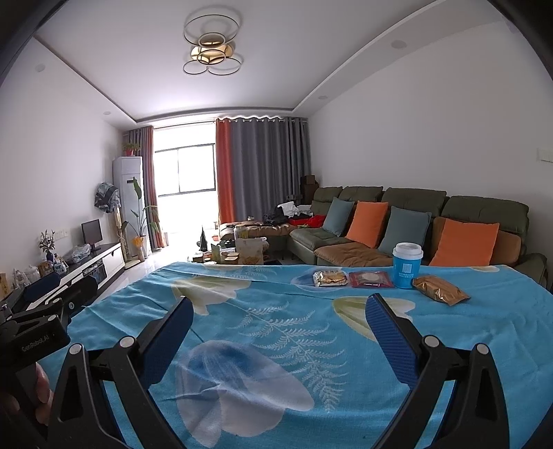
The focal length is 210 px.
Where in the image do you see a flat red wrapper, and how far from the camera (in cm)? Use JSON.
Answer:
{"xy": [371, 279], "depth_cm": 37.5}

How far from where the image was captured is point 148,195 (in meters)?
3.155

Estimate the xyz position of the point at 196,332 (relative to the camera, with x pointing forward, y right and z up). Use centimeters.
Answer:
(25.3, -11.2, -12.5)

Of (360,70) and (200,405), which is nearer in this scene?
(200,405)

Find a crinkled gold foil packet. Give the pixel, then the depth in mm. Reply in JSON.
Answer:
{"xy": [441, 289], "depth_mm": 272}

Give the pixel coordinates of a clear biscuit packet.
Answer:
(330,278)

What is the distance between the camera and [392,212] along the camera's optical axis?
1.543 metres

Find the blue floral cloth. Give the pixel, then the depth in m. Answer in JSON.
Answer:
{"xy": [277, 345], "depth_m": 0.232}

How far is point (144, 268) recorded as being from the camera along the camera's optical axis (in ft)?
8.365

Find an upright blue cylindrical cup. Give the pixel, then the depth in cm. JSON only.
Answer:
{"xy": [407, 265], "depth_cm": 32.1}

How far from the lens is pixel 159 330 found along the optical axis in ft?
0.238

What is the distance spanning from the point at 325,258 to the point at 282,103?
2902mm

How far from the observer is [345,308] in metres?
0.298

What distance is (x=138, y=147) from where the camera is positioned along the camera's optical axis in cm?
284.4

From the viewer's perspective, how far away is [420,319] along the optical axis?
0.236 m

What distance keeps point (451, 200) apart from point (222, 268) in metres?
1.604

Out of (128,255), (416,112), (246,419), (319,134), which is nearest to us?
(246,419)

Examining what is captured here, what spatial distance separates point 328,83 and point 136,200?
10.931ft

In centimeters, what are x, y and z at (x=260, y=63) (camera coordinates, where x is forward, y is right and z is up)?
(177.5, -20.1, 197.7)

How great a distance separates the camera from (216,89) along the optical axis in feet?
7.608

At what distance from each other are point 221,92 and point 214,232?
8.334ft

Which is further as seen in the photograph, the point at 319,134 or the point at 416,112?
the point at 319,134
